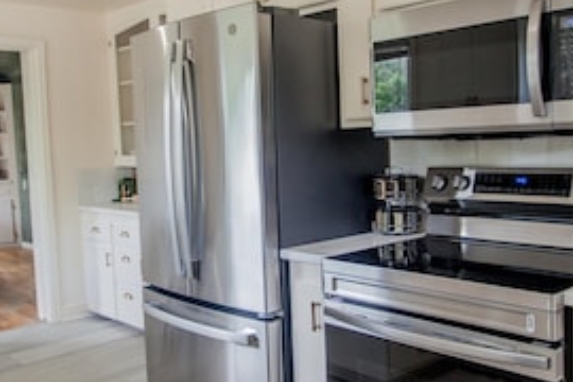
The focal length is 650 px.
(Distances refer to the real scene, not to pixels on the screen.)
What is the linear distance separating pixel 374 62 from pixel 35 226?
358cm

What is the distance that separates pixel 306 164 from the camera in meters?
2.38

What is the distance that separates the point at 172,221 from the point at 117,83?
9.27 feet

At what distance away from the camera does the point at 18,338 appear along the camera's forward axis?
4.60 metres

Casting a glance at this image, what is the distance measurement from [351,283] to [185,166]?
805 millimetres

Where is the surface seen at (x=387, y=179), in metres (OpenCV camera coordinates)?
(0.39, -0.05, 2.54)

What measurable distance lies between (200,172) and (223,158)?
13 centimetres

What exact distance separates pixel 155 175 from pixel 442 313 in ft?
4.41

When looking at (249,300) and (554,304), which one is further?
(249,300)

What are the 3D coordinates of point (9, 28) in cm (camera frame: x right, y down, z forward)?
(-201, -118, 468)

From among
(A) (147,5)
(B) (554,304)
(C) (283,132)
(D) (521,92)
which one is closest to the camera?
(B) (554,304)

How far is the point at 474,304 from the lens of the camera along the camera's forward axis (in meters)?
1.69

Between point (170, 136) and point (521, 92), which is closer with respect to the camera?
point (521, 92)

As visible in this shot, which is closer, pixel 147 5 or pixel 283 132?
pixel 283 132

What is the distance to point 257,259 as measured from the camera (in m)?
2.30

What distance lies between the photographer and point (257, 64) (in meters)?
2.22

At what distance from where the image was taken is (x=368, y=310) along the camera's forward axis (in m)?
1.98

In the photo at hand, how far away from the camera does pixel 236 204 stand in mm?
2332

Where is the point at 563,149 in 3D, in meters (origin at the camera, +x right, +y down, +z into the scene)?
(0.93, -0.14, 2.19)

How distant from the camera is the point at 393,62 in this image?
2.21 metres

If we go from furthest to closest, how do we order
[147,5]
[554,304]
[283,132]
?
[147,5] → [283,132] → [554,304]

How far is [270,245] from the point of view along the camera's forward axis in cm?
228

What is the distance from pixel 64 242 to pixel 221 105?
3114 mm
